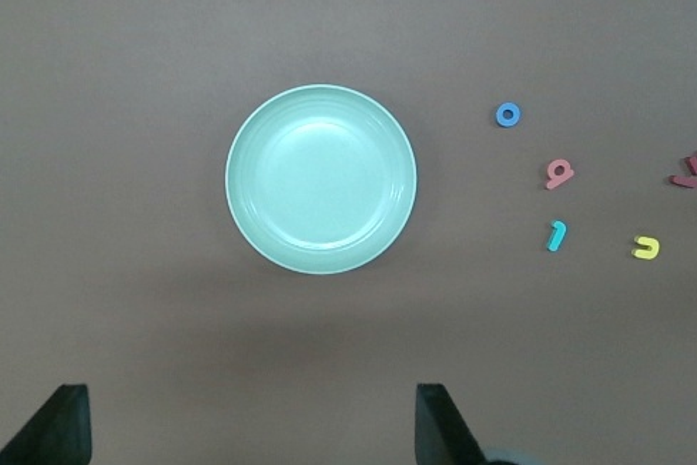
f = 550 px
Q: What's the distance from my viewpoint to the blue plate at (321,160)? A rough figure will do. Answer in a sentence.
A: I'd say 23 inches.
Q: Operator question: is the blue plate at (321,160) on the right of the gripper?
A: Yep
Q: Tell me whether the hand should shift up or down, as the wrist camera sees it, to point at the blue plate at (321,160). Answer in a sentence.
A: It has to go up to point at the blue plate at (321,160).
